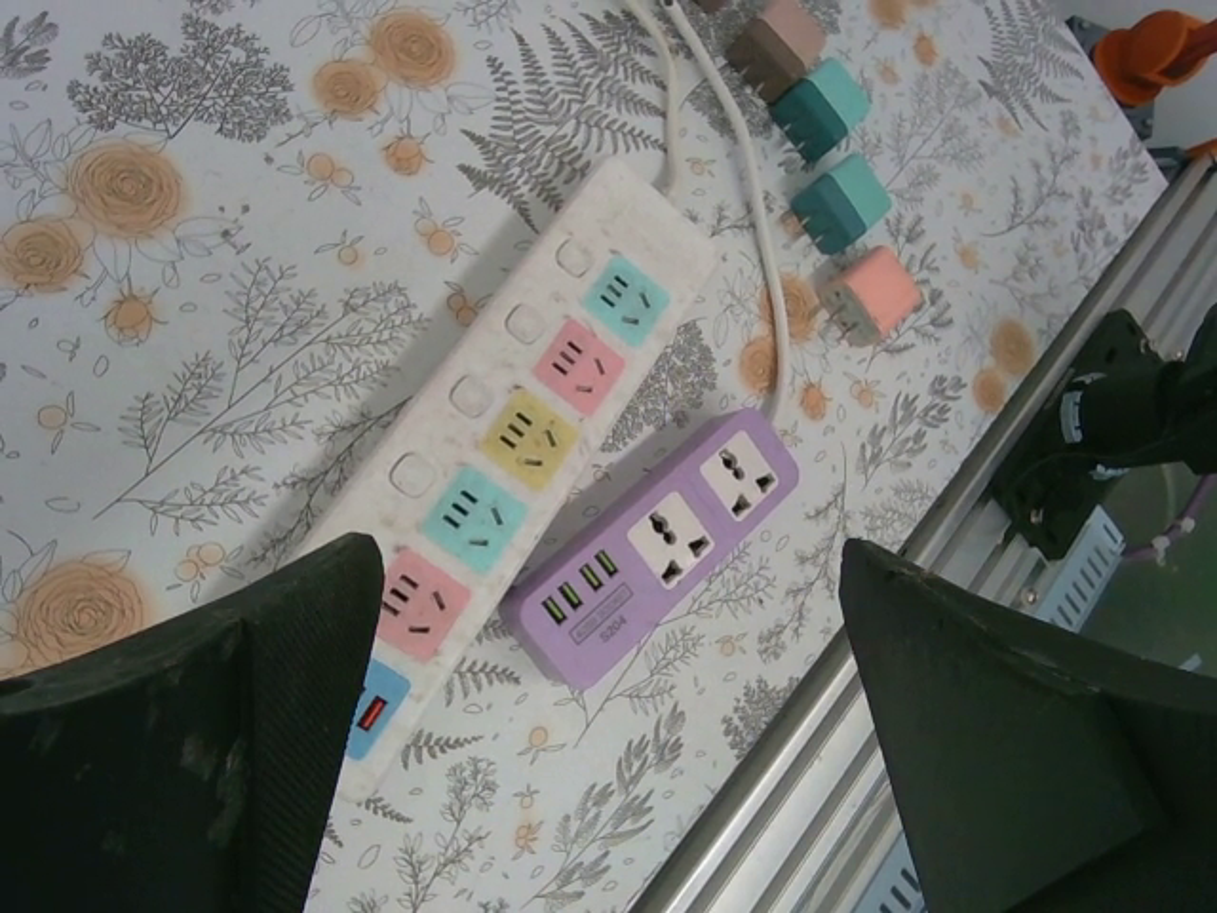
Prompt: Does the teal plug @ (826, 103) surpass 12 cm in width? Write 1 for yes and 0 for no.
Response: 0

Prompt: Measure the width of the purple power strip @ (601, 594) from the image.
Response: 5.3 cm.

Prompt: Could you tell me how long the purple power strip @ (601, 594) is in the real world?
Response: 16.0 cm.

Prompt: Figure out whether the white power strip @ (466, 480) or the teal plug @ (826, 103) is nearer the camera.
Response: The white power strip.

Prompt: Distance, the white power strip @ (466, 480) to the teal plug @ (826, 103)?
Response: 30.3 cm.

